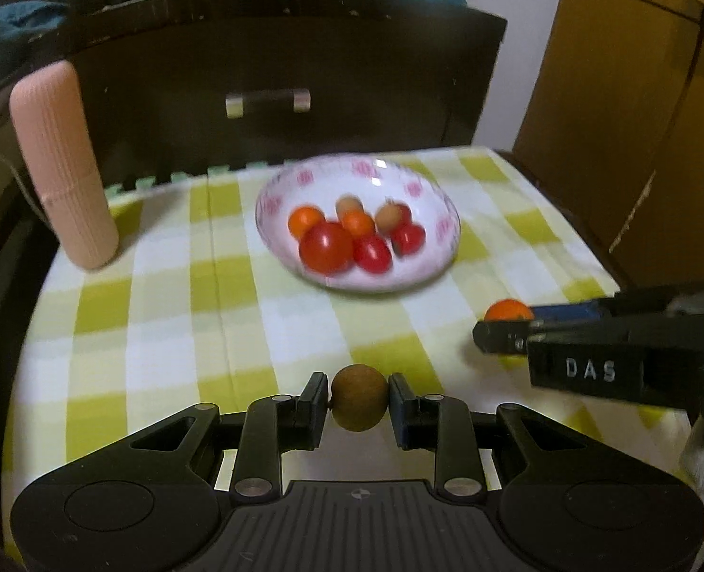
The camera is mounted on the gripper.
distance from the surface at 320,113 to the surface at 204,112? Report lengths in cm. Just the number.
12.7

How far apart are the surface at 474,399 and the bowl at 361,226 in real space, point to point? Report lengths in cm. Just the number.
16.1

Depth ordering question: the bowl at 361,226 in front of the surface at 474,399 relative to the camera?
no

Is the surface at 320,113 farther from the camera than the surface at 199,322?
yes

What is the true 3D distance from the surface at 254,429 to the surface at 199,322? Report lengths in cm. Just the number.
18.8

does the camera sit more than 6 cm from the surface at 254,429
yes

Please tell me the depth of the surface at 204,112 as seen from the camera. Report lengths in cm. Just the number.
32.2

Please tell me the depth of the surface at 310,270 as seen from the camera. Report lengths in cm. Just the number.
26.8

